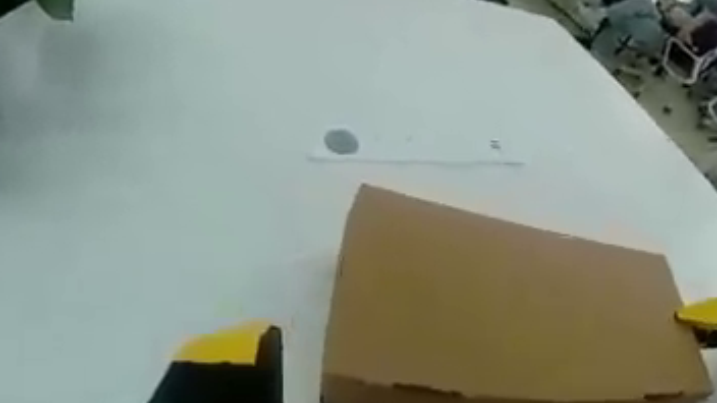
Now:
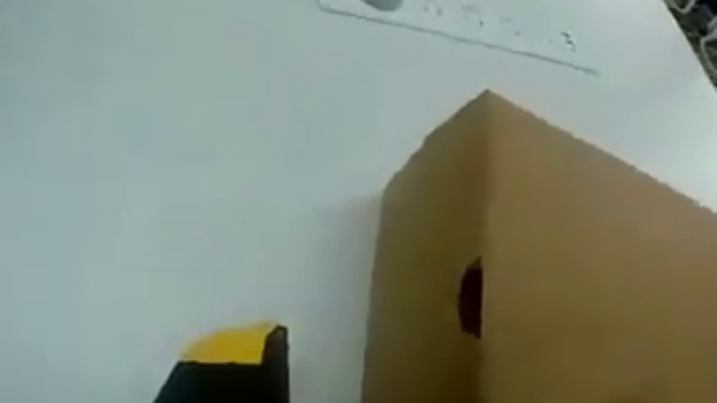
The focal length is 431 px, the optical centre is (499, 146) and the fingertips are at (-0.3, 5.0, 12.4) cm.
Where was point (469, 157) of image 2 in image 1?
[363, 231]
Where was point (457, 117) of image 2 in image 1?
[354, 207]
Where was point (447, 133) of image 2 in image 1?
[351, 219]
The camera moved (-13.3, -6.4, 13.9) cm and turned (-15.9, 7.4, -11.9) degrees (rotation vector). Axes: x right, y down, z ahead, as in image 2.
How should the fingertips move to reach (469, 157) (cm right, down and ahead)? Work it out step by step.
Match in image 1: (363, 231)
Lens distortion: too large to triangulate
Estimated depth ≈ 14.5 cm
Right of the camera = (x - centre x) · depth / focal length = (469 - 499) · 14.5 / 431 = -1.0 cm
Down from the camera = (y - centre y) · depth / focal length = (157 - 146) · 14.5 / 431 = 0.4 cm
Offset = (right, down, depth) - fingertips = (-1.0, 0.4, 14.5) - (-0.3, 5.0, 12.4) = (-0.7, -4.6, 2.1) cm
Would closing now pinch that exact spot? no
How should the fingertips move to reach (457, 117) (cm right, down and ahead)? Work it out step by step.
Match in image 1: (354, 207)
Lens distortion: small
Without the rotation = (354, 207) rotated by (15.9, -7.4, 11.9) degrees = (290, 48)
Parallax in x = 290 - 457 = -167 px
Pixels from centre = 290 - 499 = -209 px
Depth = (focal length · move right - pixels from centre · move ahead) / parallax = (431 · (-13.3) - (-209) · 13.9) / (-167) = (-5732.3 - (-2905.1)) / (-167) = -2827.2 / (-167) = 16.9 cm
Right of the camera = (x - centre x) · depth / focal length = (457 - 499) · 16.9 / 431 = -1.6 cm
Down from the camera = (y - centre y) · depth / focal length = (117 - 146) · 16.9 / 431 = -1.1 cm
Offset = (right, down, depth) - fingertips = (-1.6, -1.1, 16.9) - (-0.3, 5.0, 12.4) = (-1.3, -6.1, 4.5) cm
Would closing now pinch that exact spot? no
